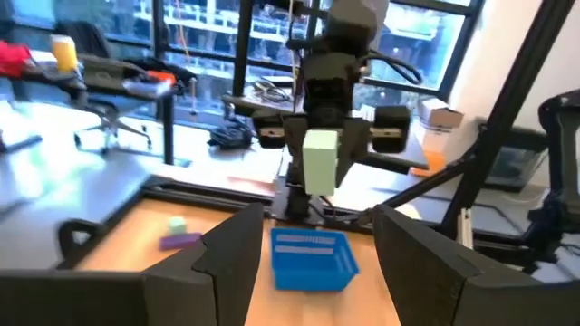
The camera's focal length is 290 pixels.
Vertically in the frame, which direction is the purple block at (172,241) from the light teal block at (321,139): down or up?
down
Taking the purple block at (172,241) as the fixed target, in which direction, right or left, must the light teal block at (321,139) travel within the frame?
left
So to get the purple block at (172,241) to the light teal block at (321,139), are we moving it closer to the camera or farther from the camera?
closer
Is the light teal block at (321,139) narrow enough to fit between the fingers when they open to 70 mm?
Yes
